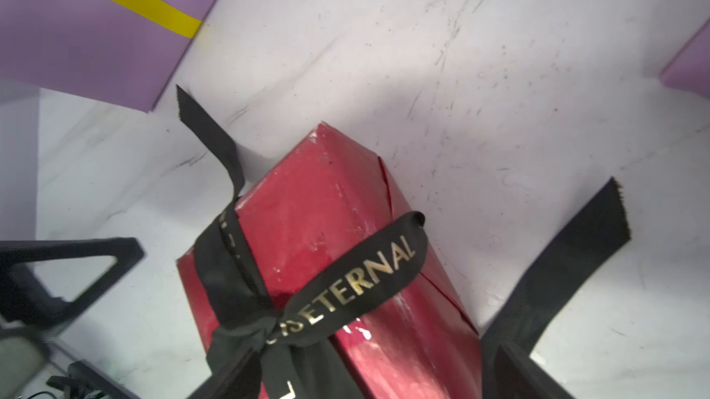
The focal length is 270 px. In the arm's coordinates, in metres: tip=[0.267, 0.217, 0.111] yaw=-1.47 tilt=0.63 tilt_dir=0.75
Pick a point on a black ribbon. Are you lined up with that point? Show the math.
Black ribbon: at (269, 343)
Spot straight below the gripper: (393, 338)
Error right in the picture ≈ -0.062 m
Error up in the picture ≈ -0.011 m
Picture right, in the arm's axes = (cos(yaw), sin(yaw)) = (cos(-1.47), sin(-1.47)) = (0.101, -0.995)
Picture up, in the arm's axes = (-sin(yaw), cos(yaw)) = (0.995, 0.101)
Move = error right * picture right + error up * picture up = -0.062 * (0.101, -0.995) + (-0.011) * (0.995, 0.101) = (-0.017, 0.061) m
Target = tip + move = (0.267, 0.217) + (-0.017, 0.061) = (0.250, 0.278) m
Length of the move = sqrt((-0.017)^2 + 0.061^2) = 0.063 m
Lined up (within 0.02 m)? 0.063 >= 0.02, so no
